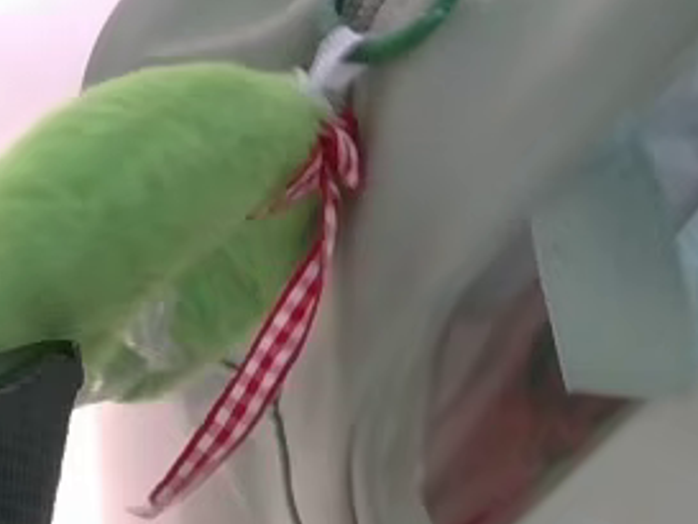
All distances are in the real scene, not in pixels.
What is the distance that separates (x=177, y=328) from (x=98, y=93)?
0.032 meters

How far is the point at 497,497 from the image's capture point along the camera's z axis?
23.3 cm

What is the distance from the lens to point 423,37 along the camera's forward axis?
14.3 cm

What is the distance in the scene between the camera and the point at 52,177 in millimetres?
106

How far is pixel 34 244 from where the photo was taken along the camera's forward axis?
0.103 m

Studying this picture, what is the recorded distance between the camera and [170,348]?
132mm

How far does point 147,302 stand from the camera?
115 millimetres

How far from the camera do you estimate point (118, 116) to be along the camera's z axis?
0.370 ft

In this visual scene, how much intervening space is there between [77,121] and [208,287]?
0.097ft

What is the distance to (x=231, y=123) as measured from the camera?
4.83 inches

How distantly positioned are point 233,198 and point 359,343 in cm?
3.9

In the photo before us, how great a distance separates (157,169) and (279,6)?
0.065 m

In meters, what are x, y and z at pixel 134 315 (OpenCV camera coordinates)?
(-0.024, 0.006, 0.114)

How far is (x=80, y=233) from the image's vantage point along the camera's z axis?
105 millimetres

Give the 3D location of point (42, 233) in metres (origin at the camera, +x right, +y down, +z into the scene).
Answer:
(-0.032, -0.003, 0.103)

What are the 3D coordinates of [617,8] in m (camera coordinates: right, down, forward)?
(0.036, -0.034, 0.137)
